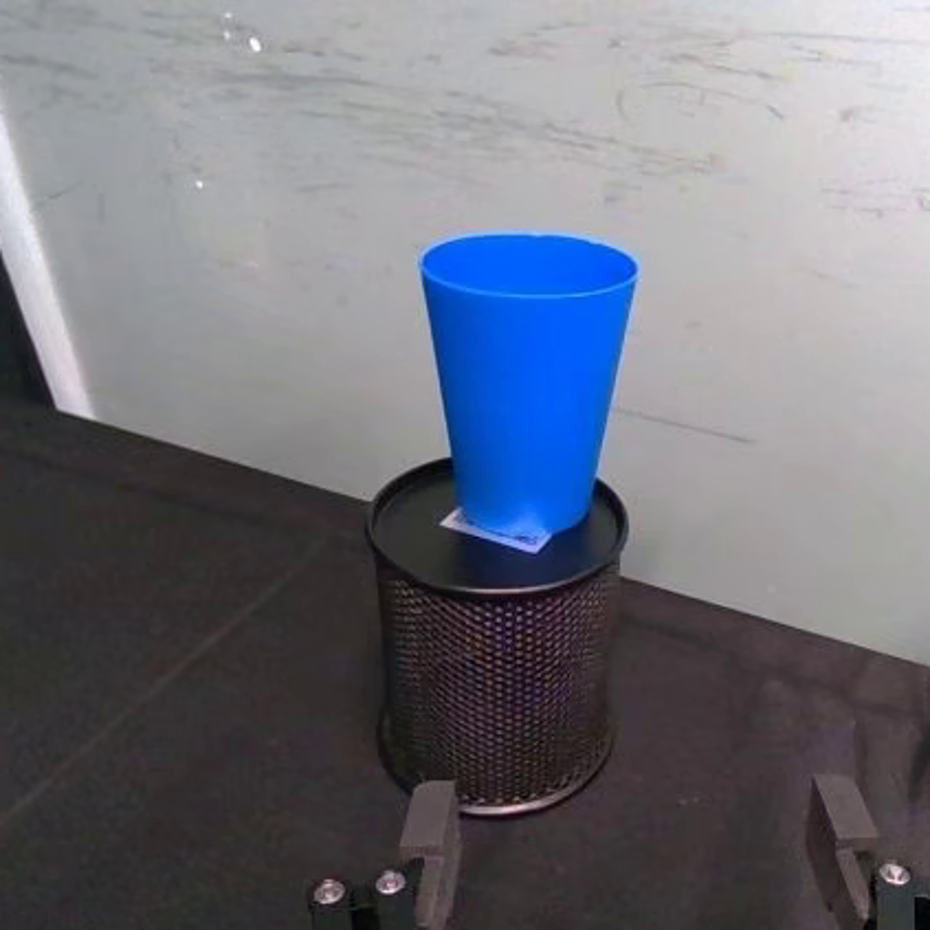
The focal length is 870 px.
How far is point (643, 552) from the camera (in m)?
0.740
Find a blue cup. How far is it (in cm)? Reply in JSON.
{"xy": [530, 308], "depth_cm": 22.3}
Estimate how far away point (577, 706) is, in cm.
28.6
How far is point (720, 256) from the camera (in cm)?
58.5
